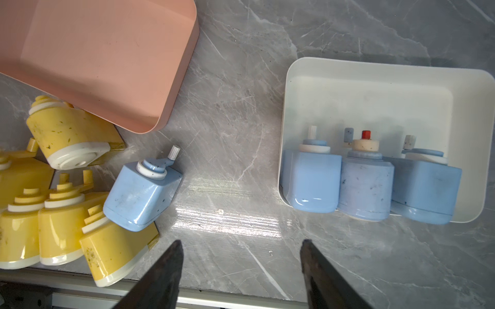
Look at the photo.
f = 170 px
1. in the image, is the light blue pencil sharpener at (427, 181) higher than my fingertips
yes
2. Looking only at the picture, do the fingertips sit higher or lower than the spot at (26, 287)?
higher
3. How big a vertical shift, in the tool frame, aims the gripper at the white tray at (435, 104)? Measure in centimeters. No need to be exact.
up: 3 cm
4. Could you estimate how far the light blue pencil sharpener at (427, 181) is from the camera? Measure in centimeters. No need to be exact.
19 cm
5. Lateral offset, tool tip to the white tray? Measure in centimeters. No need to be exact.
right: 29 cm
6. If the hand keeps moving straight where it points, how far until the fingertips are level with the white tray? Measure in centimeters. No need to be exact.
20 cm
